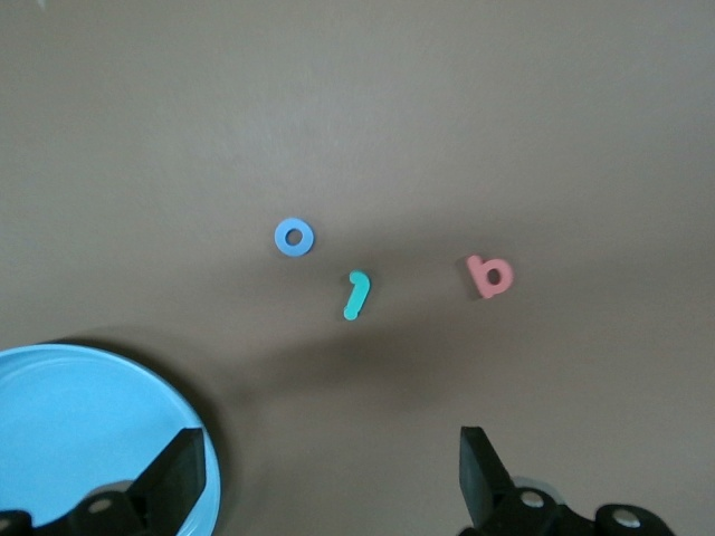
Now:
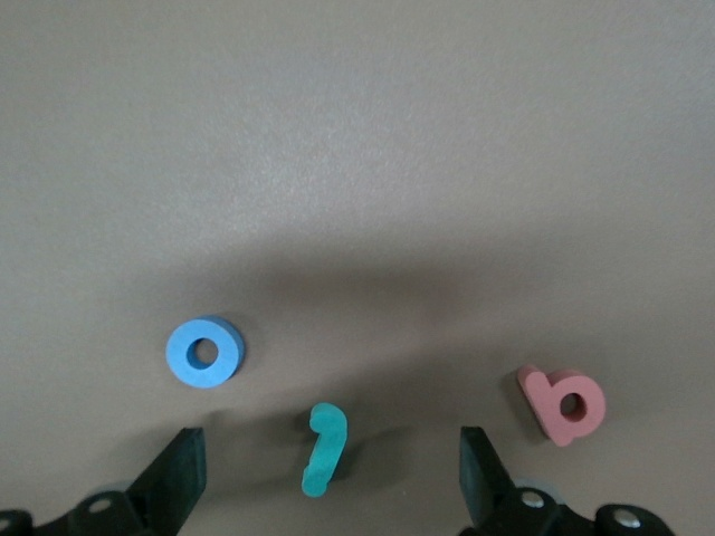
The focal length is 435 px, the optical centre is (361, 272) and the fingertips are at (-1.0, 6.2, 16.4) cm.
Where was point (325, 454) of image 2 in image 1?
[357, 296]
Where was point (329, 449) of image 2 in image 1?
[359, 294]
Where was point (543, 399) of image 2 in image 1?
[478, 272]
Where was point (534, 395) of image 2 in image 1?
[473, 269]
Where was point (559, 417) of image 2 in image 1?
[486, 282]
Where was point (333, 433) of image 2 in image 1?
[362, 285]
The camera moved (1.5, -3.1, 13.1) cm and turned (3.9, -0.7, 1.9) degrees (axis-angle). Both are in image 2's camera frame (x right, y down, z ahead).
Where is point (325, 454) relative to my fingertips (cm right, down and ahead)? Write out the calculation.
Same point in image 1: (357, 296)
Lens distortion: small
Without the rotation = (357, 296) rotated by (-3.9, 0.7, -1.9) degrees = (364, 326)
Parallax in y = 326 - 454 = -128 px
Pixels from centre = 326 - 272 = 54 px
Depth = (focal length * move down - pixels from centre * move ahead) / parallax = (435 * (-3.1) - 54 * 13.1) / (-128) = (-1348.5 - 707.4) / (-128) = -2055.9 / (-128) = 16.1 cm
Right of the camera = (x - centre x) * depth / focal length = (325 - 361) * 16.1 / 435 = -1.3 cm
Down from the camera = (y - centre y) * depth / focal length = (454 - 272) * 16.1 / 435 = 6.7 cm
From the fingertips = (right, down, depth) - fingertips = (-1.3, 6.7, 16.1) - (-1.0, 6.2, 16.4) = (-0.3, 0.5, -0.3) cm
Between the fingers? yes
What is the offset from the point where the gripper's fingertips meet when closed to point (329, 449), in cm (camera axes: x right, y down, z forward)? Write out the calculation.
Same point in image 1: (359, 294)
Lens distortion: small
Without the rotation = (359, 294) rotated by (-3.9, 0.7, -1.9) degrees = (366, 324)
Parallax in y = 324 - 449 = -125 px
Pixels from centre = 324 - 272 = 52 px
Depth = (focal length * move down - pixels from centre * move ahead) / parallax = (435 * (-3.1) - 52 * 13.1) / (-125) = (-1348.5 - 681.2) / (-125) = -2029.7 / (-125) = 16.2 cm
Right of the camera = (x - centre x) * depth / focal length = (329 - 361) * 16.2 / 435 = -1.2 cm
Down from the camera = (y - centre y) * depth / focal length = (449 - 272) * 16.2 / 435 = 6.6 cm
From the fingertips = (right, down, depth) - fingertips = (-1.2, 6.6, 16.2) - (-1.0, 6.2, 16.4) = (-0.2, 0.4, -0.2) cm
Between the fingers? yes
